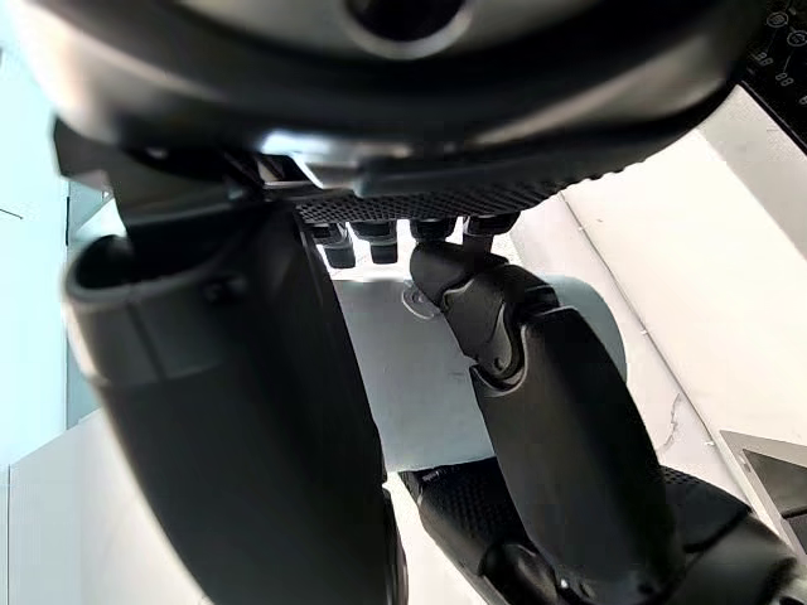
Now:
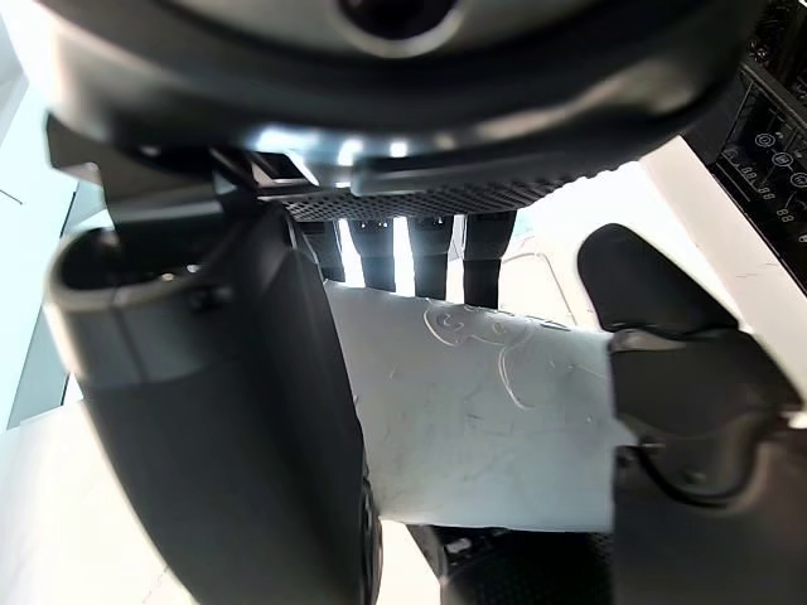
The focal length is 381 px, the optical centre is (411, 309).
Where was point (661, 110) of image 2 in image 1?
on the gripper
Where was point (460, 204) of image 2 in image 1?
on the gripper
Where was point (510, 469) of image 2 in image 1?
hidden
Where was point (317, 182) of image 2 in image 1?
on the gripper
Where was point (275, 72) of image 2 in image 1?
on the gripper
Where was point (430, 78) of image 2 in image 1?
on the gripper
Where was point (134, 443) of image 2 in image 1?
on the gripper
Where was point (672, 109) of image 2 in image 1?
on the gripper
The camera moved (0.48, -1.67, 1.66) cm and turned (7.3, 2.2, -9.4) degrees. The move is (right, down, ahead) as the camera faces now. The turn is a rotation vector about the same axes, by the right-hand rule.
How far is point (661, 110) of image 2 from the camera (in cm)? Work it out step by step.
In image 1: it moves with the camera, so can't triangulate
Depth ≈ 4.7 cm
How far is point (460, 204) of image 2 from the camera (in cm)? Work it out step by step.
In image 1: it moves with the camera, so can't triangulate
Depth ≈ 7.7 cm
